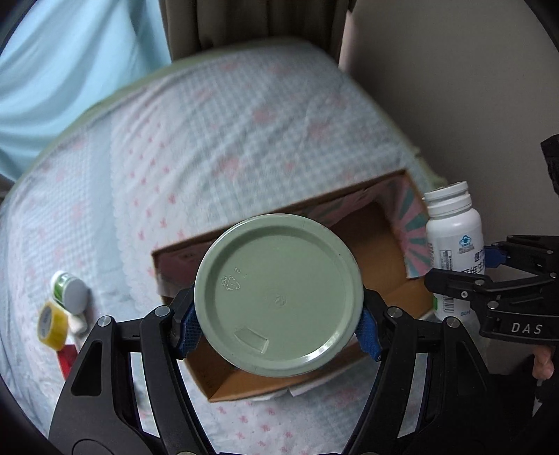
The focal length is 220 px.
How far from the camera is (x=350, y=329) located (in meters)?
0.072

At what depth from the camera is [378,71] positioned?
0.516m

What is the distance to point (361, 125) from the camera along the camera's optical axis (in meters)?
0.375

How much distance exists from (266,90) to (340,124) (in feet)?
0.565

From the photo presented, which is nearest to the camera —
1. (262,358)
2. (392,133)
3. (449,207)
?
(262,358)

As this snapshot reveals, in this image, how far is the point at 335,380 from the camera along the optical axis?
0.756 ft

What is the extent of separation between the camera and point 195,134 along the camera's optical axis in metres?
0.358

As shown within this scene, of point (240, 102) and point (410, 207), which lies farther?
point (240, 102)

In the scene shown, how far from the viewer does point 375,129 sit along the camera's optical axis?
371mm

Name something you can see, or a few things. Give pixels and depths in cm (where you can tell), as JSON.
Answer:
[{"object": "green jar", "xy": [278, 295], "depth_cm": 8.0}, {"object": "bed", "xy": [217, 140], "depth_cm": 35.3}, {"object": "open box", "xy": [381, 252], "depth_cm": 29.3}, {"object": "small green tube", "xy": [68, 291]}, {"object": "yellow tape roll", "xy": [52, 326]}]

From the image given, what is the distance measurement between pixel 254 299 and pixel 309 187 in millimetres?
266

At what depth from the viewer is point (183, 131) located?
360 mm

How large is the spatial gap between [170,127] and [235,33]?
1.341 ft

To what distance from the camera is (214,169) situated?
1.094ft

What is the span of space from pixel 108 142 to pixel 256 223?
1.591ft

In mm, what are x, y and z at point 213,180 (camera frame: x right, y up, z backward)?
(-103, 54, -327)

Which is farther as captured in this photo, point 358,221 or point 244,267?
point 358,221

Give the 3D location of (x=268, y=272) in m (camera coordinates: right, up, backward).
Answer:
(-0.004, -0.023, -0.084)
